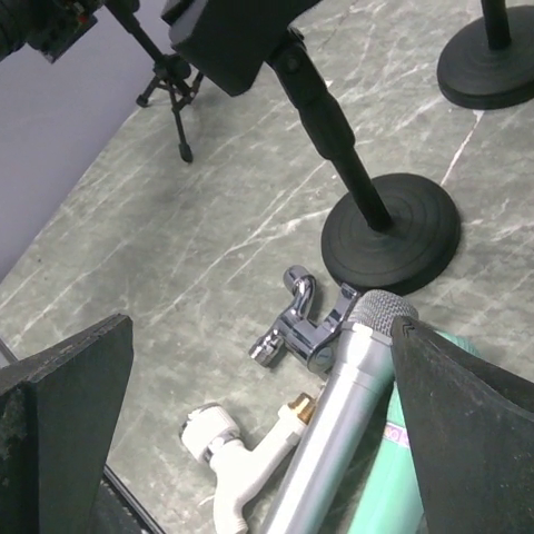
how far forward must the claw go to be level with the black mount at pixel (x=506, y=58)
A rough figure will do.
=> 31 centimetres
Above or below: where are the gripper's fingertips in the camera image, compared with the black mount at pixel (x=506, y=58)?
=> below
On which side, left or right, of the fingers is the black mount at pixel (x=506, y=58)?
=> right
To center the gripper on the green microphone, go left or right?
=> right
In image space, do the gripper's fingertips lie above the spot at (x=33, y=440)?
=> yes
